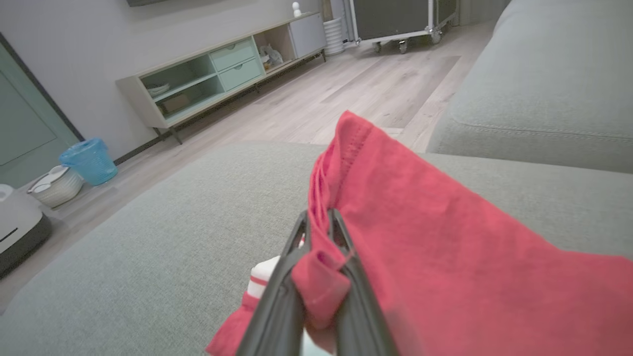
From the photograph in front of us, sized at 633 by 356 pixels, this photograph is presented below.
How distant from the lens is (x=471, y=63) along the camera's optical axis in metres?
1.60

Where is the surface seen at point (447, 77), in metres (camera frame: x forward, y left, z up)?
(1.501, -0.818, 0.752)

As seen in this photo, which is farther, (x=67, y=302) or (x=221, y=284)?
(x=67, y=302)

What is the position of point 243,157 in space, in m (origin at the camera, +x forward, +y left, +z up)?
(0.447, 0.135, 0.073)

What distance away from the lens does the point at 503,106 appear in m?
0.40

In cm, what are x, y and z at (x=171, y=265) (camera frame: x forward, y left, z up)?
(25.4, 15.3, -7.1)

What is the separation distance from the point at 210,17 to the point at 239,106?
0.75 meters

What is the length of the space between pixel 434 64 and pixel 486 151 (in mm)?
1737

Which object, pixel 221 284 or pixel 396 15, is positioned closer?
pixel 221 284

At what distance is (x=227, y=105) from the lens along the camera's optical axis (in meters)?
2.33

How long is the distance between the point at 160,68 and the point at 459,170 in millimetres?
2004

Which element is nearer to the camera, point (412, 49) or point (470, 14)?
point (412, 49)

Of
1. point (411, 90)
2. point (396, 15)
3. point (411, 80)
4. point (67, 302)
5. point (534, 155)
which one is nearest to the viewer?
point (67, 302)

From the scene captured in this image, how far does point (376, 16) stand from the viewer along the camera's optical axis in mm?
2142

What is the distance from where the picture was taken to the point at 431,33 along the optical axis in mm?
2015

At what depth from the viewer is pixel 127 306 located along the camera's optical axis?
0.751 ft

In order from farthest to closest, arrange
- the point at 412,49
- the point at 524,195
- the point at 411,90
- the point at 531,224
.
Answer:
the point at 412,49, the point at 411,90, the point at 524,195, the point at 531,224

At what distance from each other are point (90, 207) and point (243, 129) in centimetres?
100.9

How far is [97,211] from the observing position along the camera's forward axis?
129.3 centimetres

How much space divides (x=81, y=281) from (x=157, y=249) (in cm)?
10.5

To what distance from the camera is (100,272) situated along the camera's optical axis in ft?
0.93

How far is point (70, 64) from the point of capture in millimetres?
1445

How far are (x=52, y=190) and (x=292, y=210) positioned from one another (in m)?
2.06
